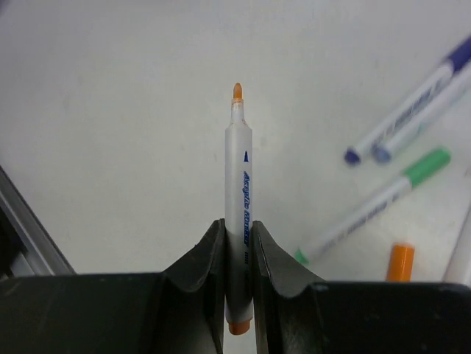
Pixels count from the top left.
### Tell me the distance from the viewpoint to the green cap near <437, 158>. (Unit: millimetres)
182 millimetres

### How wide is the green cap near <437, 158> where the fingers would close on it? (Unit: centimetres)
1.2 centimetres

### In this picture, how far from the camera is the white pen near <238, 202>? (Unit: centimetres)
12.3 centimetres

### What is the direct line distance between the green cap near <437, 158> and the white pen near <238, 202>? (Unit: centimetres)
14.1 centimetres

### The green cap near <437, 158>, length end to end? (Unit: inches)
1.1 inches

